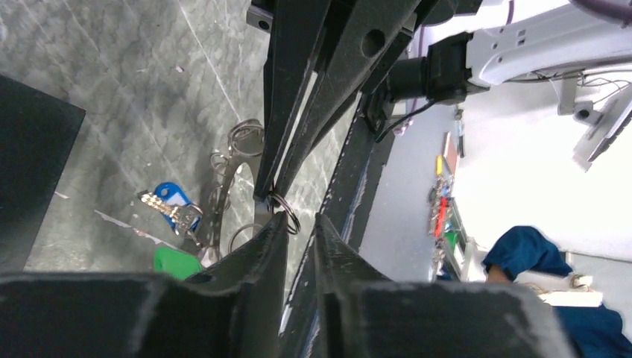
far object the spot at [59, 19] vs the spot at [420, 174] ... The spot at [420, 174].
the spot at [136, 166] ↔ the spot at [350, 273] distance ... 0.193m.
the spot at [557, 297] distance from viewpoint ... 0.794m.
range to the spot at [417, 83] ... 0.482m.
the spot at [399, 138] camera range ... 0.588m.
